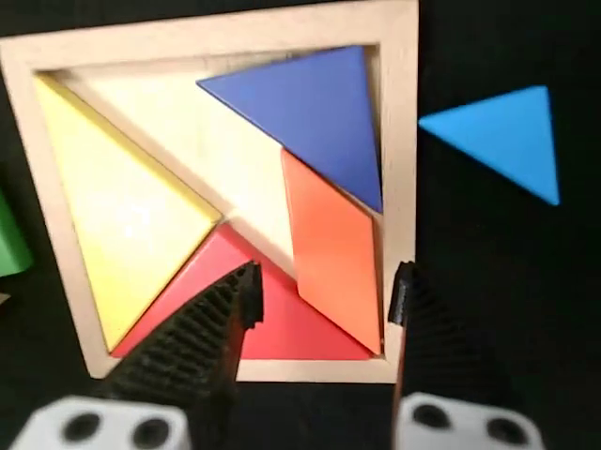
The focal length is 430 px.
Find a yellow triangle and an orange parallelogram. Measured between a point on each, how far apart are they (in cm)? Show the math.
Yellow triangle: at (122, 216), depth: about 14.6 cm
Orange parallelogram: at (333, 244), depth: about 13.8 cm
Gap in the image plane: about 7.2 cm
Depth gap = 14.6 - 13.8 = 0.8 cm
Straight-line distance = sqrt(gap in the image plane^2 + depth gap^2) = sqrt(7.2^2 + 0.8^2) = 7.2 cm
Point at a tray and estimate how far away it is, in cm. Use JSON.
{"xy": [207, 33], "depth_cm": 12.2}
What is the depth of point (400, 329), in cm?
14.5
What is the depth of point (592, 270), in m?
0.136
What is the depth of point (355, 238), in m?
0.136
